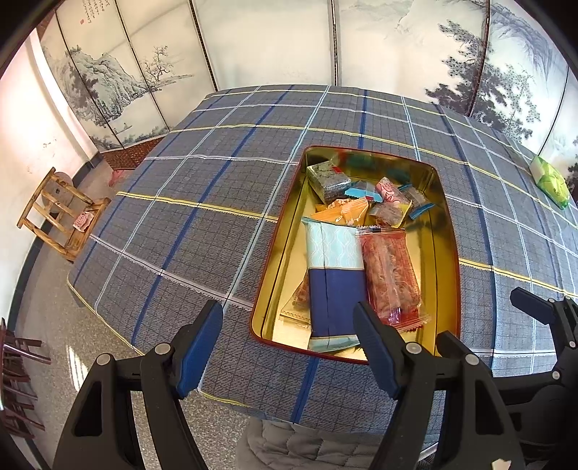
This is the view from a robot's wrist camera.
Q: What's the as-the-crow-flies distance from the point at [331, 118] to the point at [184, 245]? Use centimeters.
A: ~36 cm.
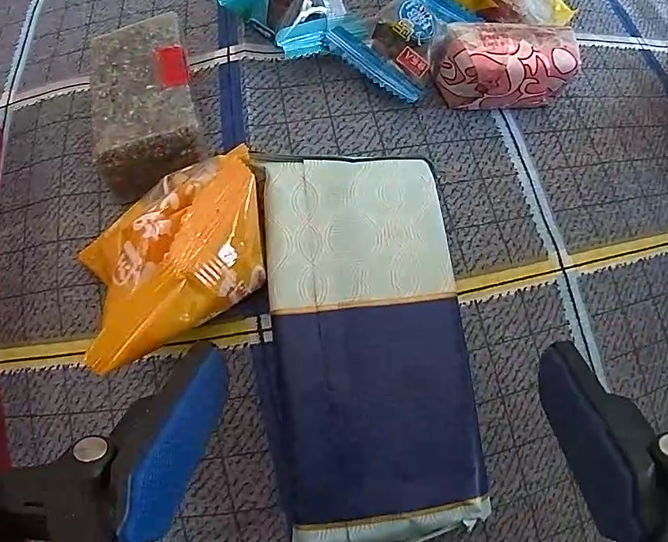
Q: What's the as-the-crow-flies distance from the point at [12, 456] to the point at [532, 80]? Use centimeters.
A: ~22 cm.
